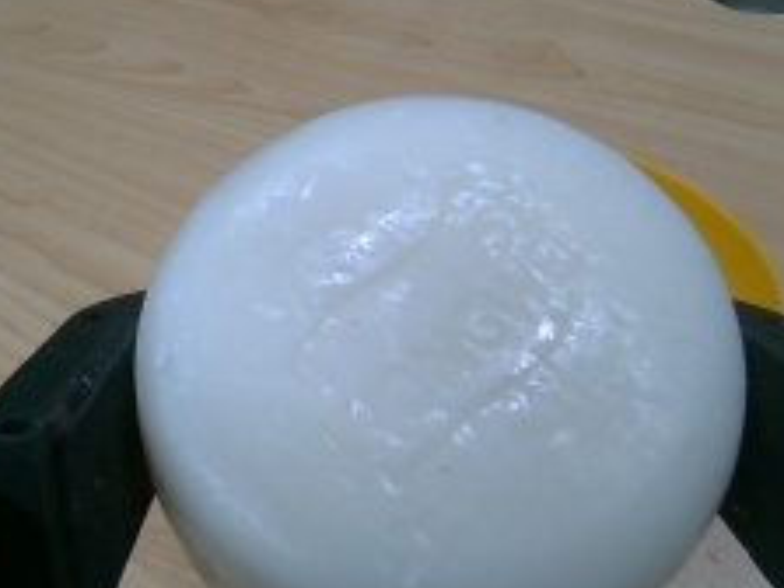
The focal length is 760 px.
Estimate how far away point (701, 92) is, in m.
0.294
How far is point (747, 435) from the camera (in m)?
0.086
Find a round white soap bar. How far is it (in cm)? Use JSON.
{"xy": [439, 341], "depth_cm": 7.6}
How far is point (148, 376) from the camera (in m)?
0.080
